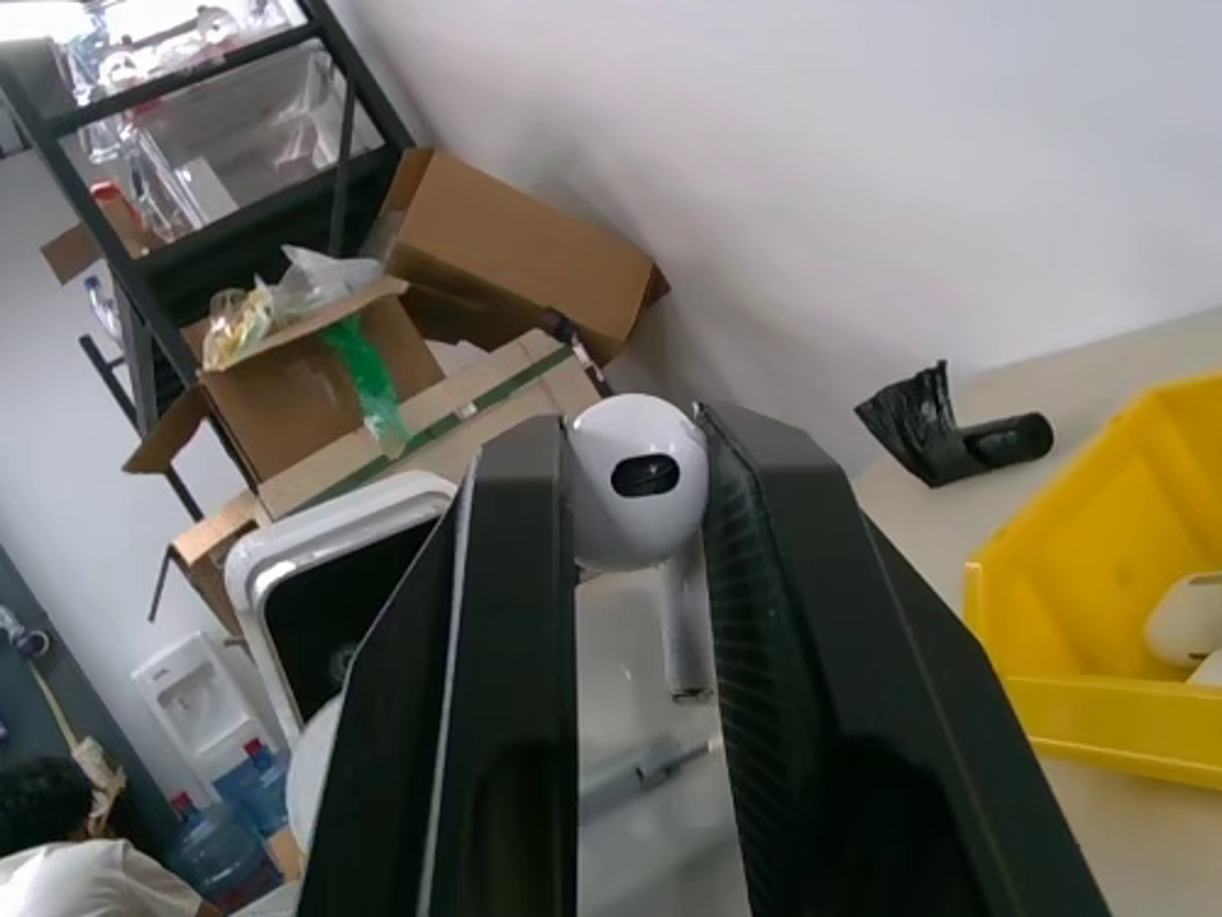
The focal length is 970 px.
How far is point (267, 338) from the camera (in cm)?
103.9
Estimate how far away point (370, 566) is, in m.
0.181
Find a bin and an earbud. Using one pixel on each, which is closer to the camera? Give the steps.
Bin: pixel (1105, 592), depth ≈ 40.0 cm
Earbud: pixel (631, 482), depth ≈ 9.6 cm
Depths: 9.6 < 40.0
Answer: earbud
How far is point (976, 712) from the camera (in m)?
0.063
